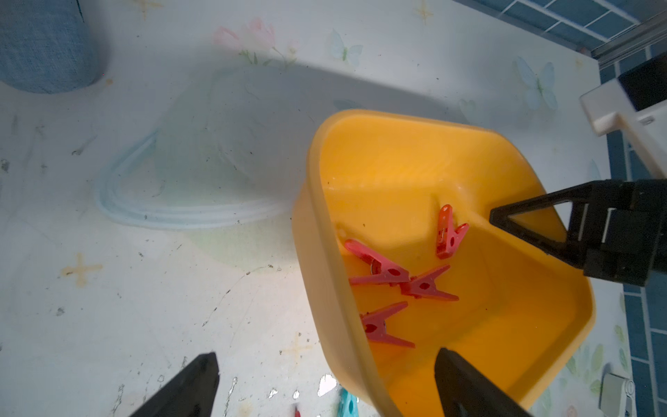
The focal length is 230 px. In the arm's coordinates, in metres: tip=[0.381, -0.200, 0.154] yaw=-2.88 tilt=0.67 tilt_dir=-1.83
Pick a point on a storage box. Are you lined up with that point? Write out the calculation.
Storage box: at (397, 163)
Going straight down, the gripper lands at: (272, 292)
Error right in the image ≈ 0.087 m
Error up in the image ≈ 0.104 m
Image right, in the arm's axes = (cos(yaw), sin(yaw)) = (cos(-2.88), sin(-2.88)) = (-0.966, -0.259)
Image up, in the arm's axes = (-sin(yaw), cos(yaw)) = (0.259, -0.966)
Move = error right × image right + error up × image up = 0.087 × (-0.966, -0.259) + 0.104 × (0.259, -0.966) = (-0.057, -0.123) m
Goal = tip + move = (0.381, -0.200) + (-0.057, -0.123) = (0.324, -0.323) m
Distance to move = √((-0.057)² + (-0.123)²) = 0.136 m
Lined up (within 0.02 m)? 0.136 ≥ 0.02, so no
